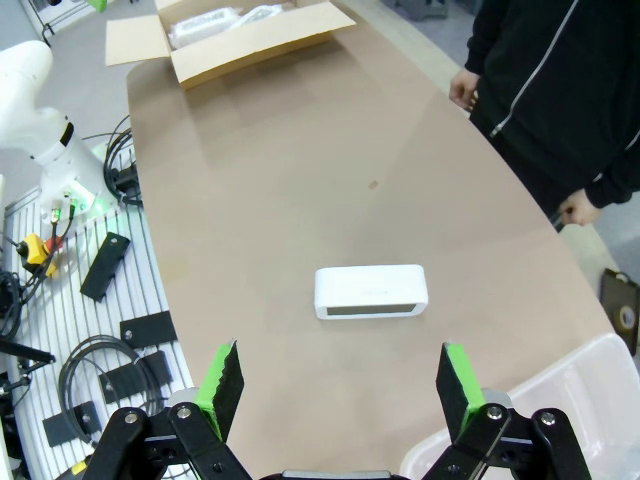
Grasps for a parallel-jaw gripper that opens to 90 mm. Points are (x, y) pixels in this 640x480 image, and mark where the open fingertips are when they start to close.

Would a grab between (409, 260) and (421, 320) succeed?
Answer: No

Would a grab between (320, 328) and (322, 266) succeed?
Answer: No

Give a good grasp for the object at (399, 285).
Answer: [[357, 326], [380, 263]]

